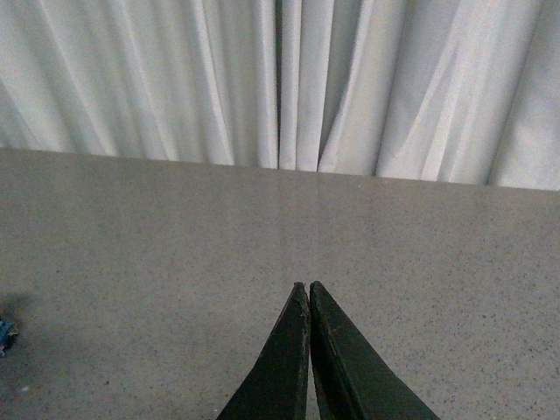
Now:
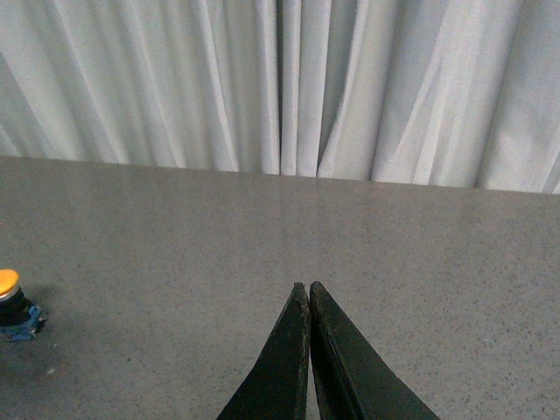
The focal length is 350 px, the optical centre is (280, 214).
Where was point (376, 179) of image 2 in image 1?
[381, 175]
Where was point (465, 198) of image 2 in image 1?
[476, 196]
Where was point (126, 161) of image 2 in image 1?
[114, 153]
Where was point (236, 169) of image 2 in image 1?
[232, 162]
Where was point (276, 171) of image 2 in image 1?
[273, 165]
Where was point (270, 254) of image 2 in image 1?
[268, 258]
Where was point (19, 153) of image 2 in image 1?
[1, 144]
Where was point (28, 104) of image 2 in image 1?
[7, 92]
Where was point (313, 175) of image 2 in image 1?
[314, 169]
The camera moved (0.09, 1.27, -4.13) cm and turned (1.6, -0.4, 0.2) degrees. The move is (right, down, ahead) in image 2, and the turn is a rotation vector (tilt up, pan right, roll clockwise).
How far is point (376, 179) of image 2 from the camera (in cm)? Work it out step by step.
Match in image 1: (381, 175)
Lens distortion: small
Without the rotation = (381, 175) rotated by (-1.6, 0.4, -0.2) degrees = (383, 184)
Disparity in x = 383 - 376 = 7 px, too small to triangulate
Estimated depth ≈ 65.0 cm
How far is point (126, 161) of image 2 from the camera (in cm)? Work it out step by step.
Match in image 1: (114, 153)
Lens distortion: small
Without the rotation = (114, 153) rotated by (-1.6, 0.4, -0.2) degrees = (118, 164)
Disparity in x = 118 - 126 = -8 px, too small to triangulate
Estimated depth ≈ 78.9 cm
